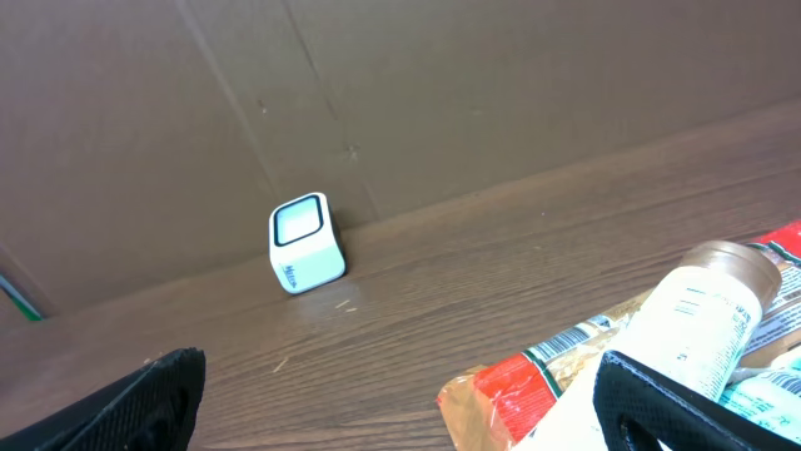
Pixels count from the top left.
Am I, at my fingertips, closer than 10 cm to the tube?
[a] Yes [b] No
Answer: [b]
